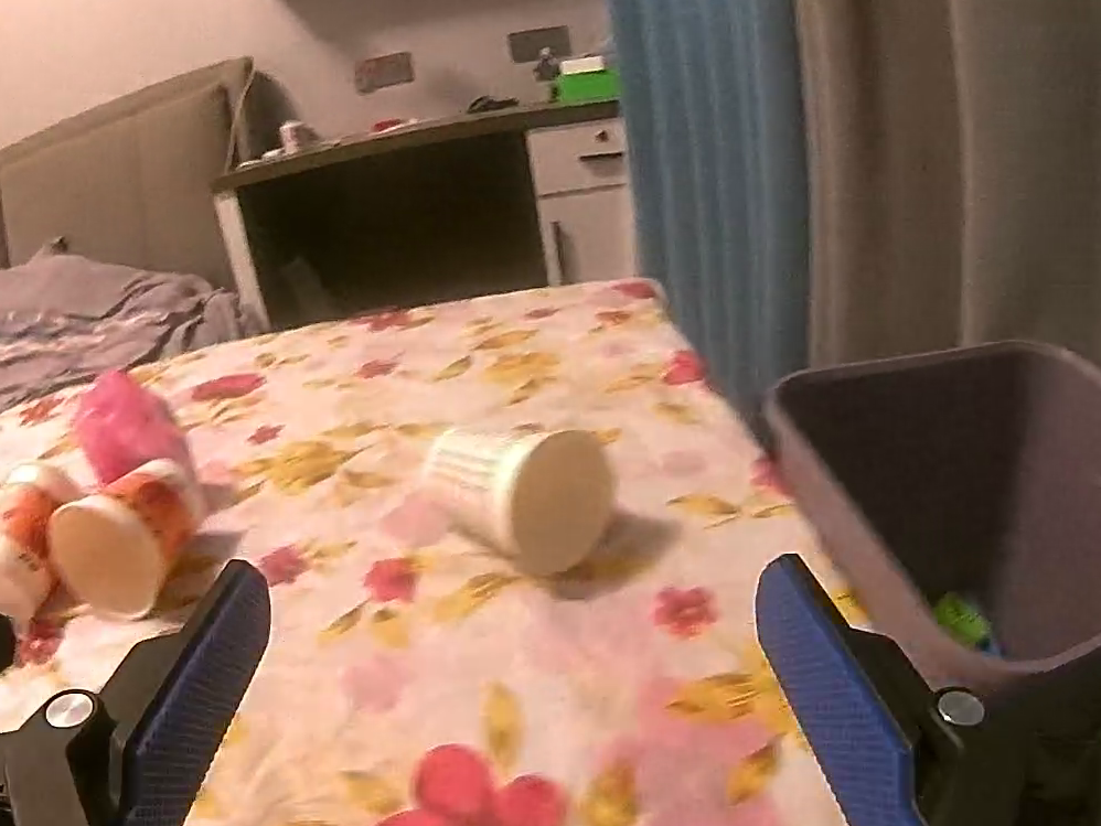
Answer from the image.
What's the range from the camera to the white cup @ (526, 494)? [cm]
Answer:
Looks like 29.4 cm.
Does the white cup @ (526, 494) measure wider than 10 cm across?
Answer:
No
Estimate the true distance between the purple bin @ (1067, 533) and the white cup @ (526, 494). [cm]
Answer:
Best guess: 36.4 cm.
